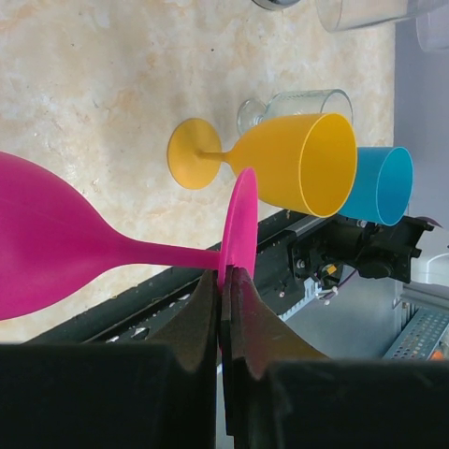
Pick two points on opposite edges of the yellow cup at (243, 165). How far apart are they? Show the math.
Actual span: about 18.4 cm
Opposite edges: (169, 165), (356, 165)
Span in the image = 356 - 169 = 187 px
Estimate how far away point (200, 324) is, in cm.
9.2
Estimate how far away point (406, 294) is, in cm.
92.9
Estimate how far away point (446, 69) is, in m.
0.72
